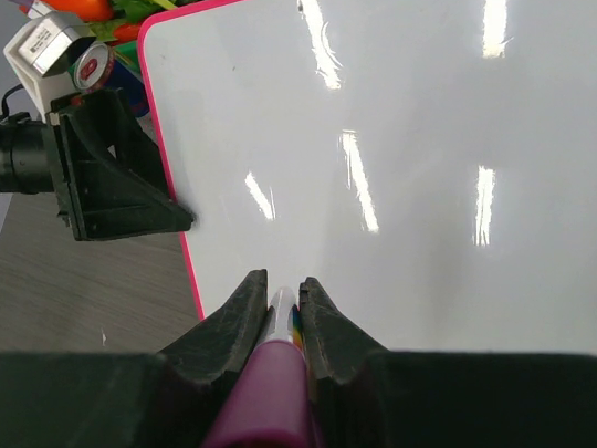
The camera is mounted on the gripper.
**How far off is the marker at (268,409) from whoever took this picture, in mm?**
Roughly 63 mm.

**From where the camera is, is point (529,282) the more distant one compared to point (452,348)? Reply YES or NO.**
NO.

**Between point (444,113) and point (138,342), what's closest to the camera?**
Point (444,113).

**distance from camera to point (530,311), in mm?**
Roughly 247 mm.

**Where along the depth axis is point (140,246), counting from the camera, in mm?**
Roughly 531 mm.

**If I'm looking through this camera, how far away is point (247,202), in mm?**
Roughly 319 mm.

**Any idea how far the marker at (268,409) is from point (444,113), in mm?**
Roughly 203 mm.

